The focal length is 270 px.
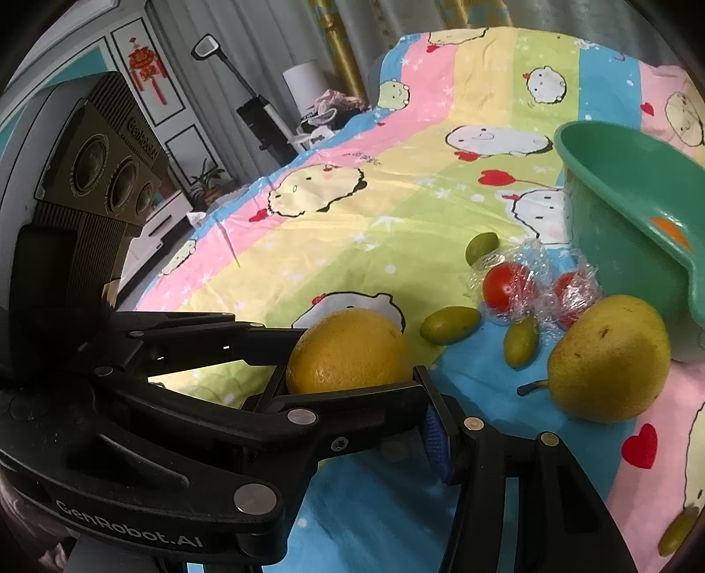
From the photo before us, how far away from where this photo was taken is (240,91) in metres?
1.20

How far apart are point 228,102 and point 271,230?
5.841 ft

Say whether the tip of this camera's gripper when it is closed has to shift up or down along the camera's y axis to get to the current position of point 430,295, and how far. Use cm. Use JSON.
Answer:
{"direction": "up", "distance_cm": 4.0}

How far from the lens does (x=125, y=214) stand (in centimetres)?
7.7

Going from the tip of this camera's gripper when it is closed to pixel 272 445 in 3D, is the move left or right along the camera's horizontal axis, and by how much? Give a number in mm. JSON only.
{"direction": "left", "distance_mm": 17}

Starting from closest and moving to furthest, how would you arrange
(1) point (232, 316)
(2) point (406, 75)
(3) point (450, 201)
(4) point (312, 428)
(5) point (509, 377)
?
1. (4) point (312, 428)
2. (5) point (509, 377)
3. (1) point (232, 316)
4. (3) point (450, 201)
5. (2) point (406, 75)

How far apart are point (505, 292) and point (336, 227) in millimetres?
177

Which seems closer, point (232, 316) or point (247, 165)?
point (232, 316)

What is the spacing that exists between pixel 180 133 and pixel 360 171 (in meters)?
2.29

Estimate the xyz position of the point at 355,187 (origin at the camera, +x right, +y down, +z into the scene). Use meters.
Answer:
(0.006, -0.137, 0.306)

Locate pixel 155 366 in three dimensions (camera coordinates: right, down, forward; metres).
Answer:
(-0.084, 0.028, 0.092)

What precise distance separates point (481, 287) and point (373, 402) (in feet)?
0.39

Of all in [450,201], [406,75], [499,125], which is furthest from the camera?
[406,75]

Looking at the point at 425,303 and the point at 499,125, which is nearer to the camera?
the point at 425,303

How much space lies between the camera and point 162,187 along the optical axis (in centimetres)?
165.2

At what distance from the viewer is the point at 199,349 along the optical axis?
110 millimetres

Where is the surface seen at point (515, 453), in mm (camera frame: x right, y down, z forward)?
(49, 45, 60)

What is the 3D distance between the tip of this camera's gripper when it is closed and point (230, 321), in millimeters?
74

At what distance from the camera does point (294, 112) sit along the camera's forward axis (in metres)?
1.18

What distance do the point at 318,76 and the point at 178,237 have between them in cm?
158.3

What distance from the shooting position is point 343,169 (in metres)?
0.35

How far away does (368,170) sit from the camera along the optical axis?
330mm

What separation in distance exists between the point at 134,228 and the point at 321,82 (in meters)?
1.18

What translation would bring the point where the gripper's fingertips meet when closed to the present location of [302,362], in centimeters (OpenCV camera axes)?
(-1.9, -1.4, -3.1)

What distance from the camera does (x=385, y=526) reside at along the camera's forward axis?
0.09 meters

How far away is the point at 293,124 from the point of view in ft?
4.06
